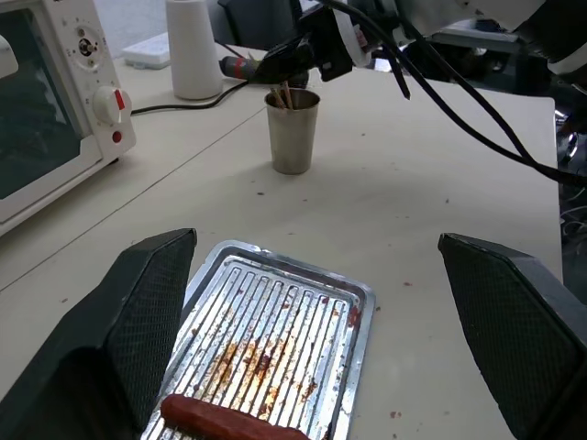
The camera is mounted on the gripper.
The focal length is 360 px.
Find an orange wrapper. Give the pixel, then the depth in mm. I don't see any orange wrapper in this image.
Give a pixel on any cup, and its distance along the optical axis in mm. (293,130), 383 millimeters
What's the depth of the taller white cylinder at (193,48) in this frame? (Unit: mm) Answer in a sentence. Its depth is about 530 millimeters.
